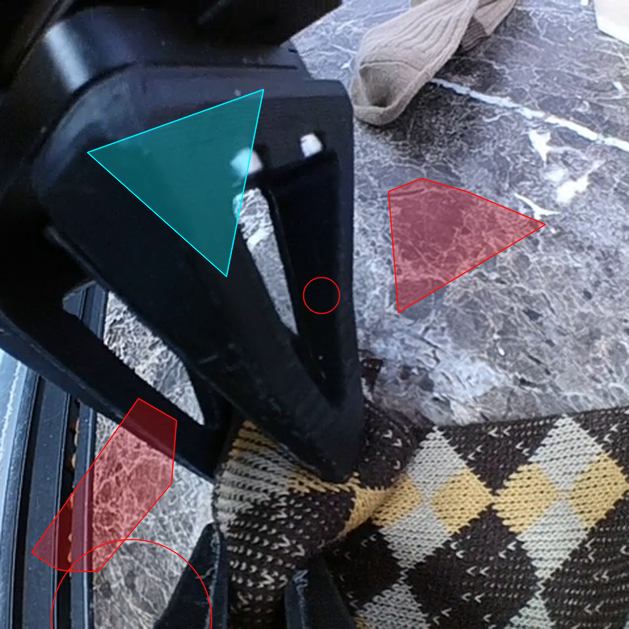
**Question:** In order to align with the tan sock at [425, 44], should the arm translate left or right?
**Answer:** right

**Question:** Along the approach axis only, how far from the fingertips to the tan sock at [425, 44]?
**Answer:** 13.4 cm

